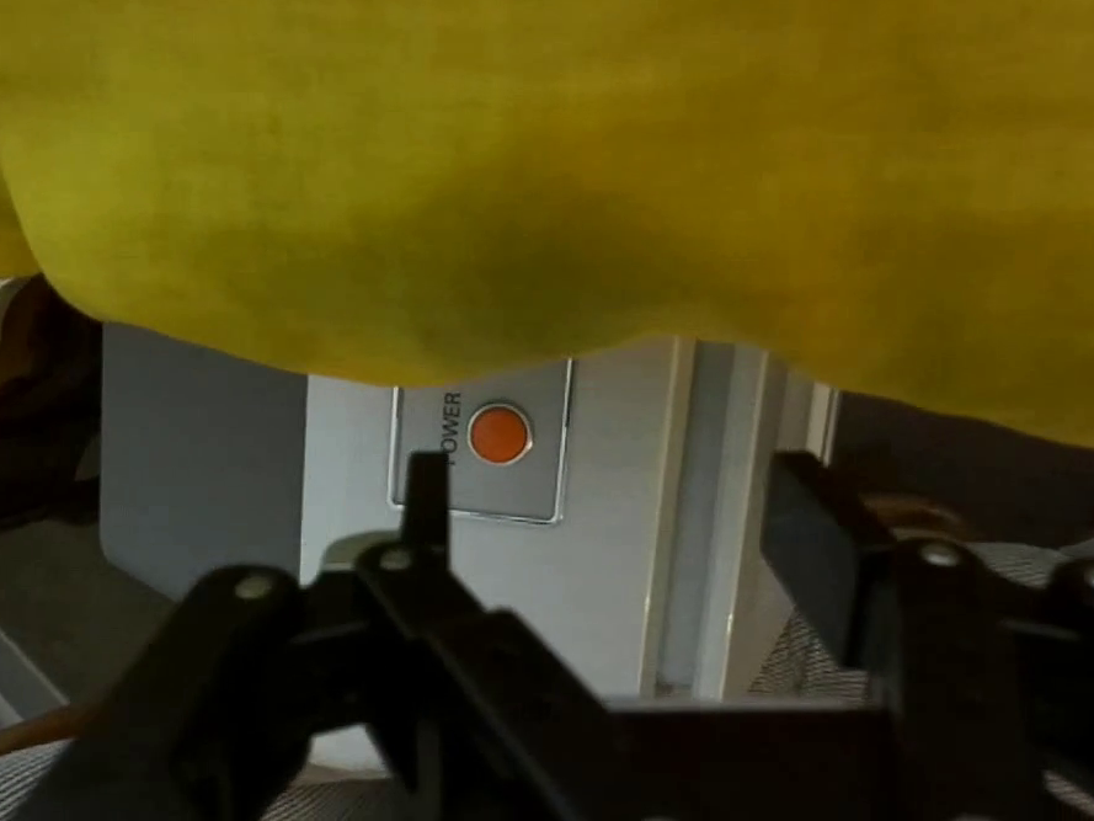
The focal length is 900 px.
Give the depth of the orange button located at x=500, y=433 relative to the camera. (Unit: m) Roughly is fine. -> 0.24
